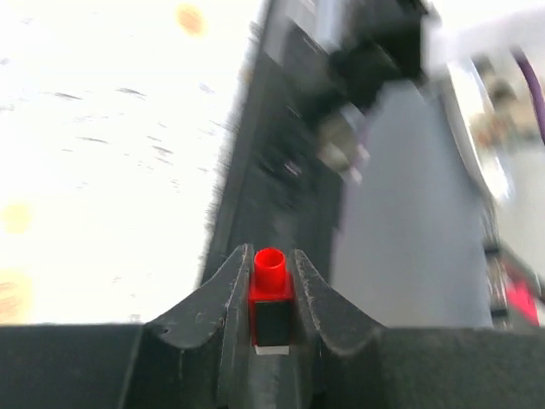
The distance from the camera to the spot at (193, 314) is 8.3 centimetres.
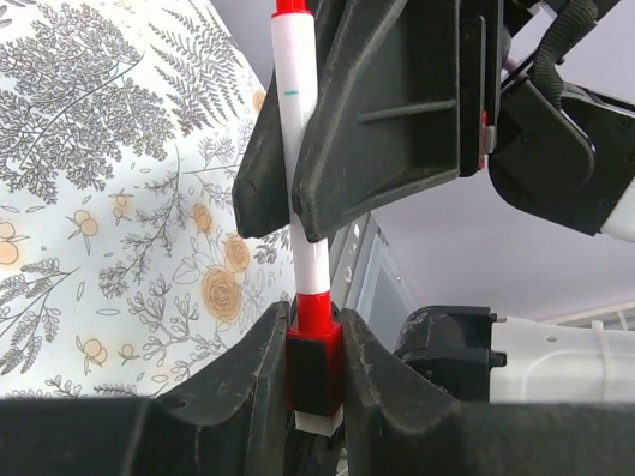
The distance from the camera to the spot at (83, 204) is 24.8 centimetres.
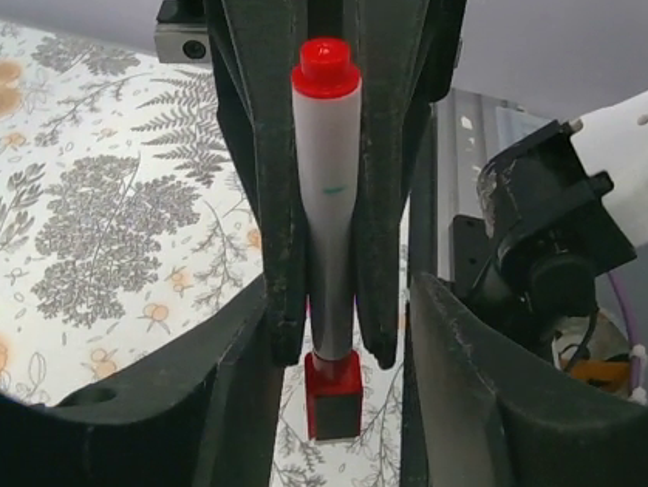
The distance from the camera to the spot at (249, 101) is 10.3 centimetres.
